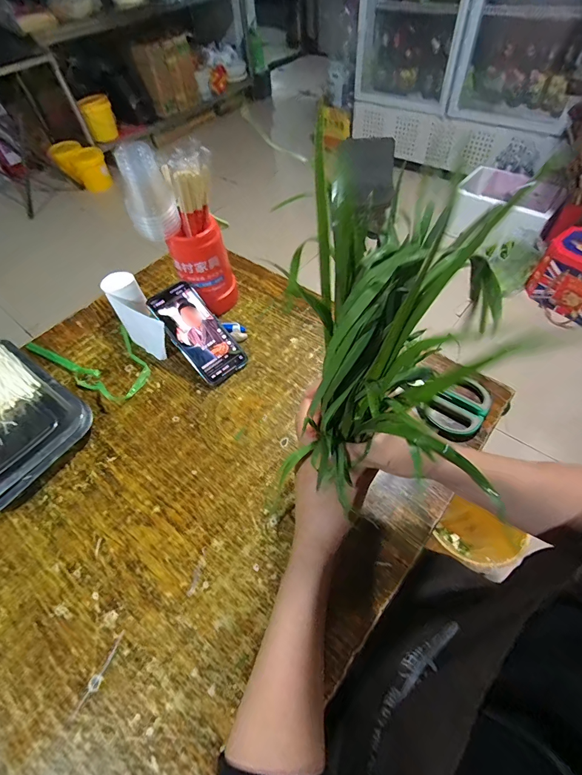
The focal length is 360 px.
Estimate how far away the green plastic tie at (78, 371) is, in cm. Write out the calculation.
Opposite edges: (27, 350), (127, 332)
Actual size parallel to the image plane ≈ 16.9 cm
Size in the image = √((127 - 27)² + (350 - 332)²) = 102 px
Distance from the camera = focal length × actual size / size in the image = 360 × 16.9 / 102 = 59.6 cm
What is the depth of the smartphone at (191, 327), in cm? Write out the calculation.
Opposite edges: (163, 290), (231, 376)
Actual size parallel to the image plane ≈ 17.5 cm
Size in the image = √((231 - 163)² + (376 - 290)²) = 110 px
Distance from the camera = focal length × actual size / size in the image = 360 × 17.5 / 110 = 57.3 cm
